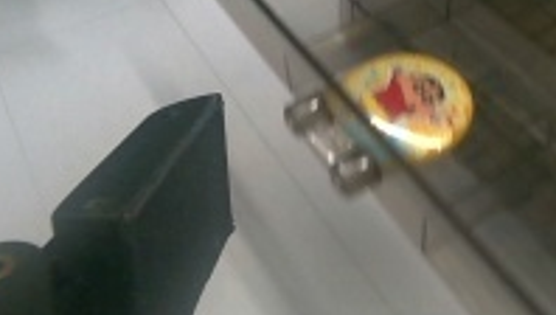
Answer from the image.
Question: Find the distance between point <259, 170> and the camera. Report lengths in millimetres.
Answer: I'd estimate 268 millimetres.

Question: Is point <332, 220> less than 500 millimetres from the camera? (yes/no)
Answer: Yes

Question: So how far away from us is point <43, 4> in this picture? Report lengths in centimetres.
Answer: Estimated at 36.0 centimetres.

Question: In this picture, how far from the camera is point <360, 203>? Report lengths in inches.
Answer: About 9.9 inches.

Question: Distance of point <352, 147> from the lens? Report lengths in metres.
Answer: Depth: 0.160 metres.

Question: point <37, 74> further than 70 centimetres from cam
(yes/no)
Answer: No

